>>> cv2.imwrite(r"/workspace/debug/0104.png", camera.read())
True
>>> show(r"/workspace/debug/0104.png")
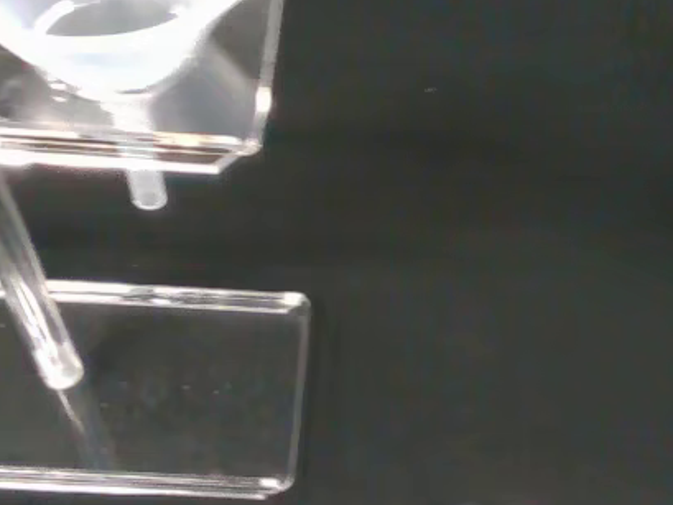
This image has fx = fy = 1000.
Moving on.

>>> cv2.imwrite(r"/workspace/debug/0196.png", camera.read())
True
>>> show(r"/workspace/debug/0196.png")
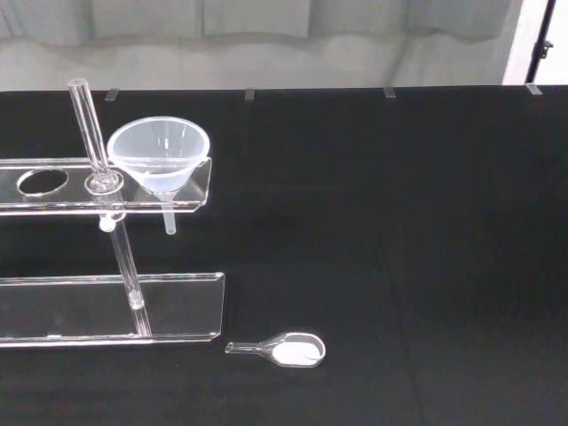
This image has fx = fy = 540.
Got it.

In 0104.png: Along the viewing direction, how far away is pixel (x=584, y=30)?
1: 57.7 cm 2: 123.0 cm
1
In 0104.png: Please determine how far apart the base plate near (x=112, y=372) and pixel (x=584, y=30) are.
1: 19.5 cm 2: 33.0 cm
2
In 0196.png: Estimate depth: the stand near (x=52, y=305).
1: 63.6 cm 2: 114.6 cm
1
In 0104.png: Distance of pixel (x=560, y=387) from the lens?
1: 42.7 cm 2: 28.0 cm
1
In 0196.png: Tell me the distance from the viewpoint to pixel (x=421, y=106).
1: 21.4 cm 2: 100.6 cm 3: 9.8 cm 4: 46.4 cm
2
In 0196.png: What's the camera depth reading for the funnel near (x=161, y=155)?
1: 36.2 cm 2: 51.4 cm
2
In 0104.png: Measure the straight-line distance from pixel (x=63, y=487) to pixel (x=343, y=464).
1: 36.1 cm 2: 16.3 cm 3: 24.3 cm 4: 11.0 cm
4
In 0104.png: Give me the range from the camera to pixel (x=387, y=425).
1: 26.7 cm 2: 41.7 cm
2
